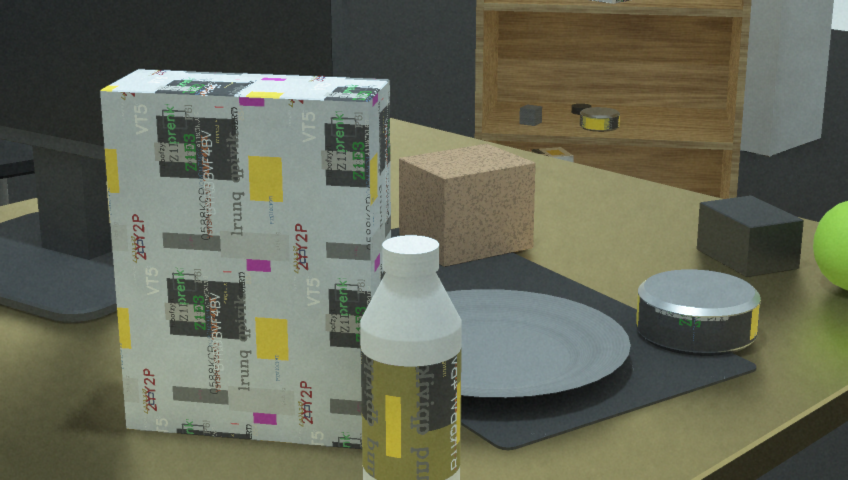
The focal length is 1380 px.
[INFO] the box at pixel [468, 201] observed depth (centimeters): 111.1
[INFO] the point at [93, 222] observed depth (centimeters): 110.6
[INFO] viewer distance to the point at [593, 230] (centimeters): 121.1
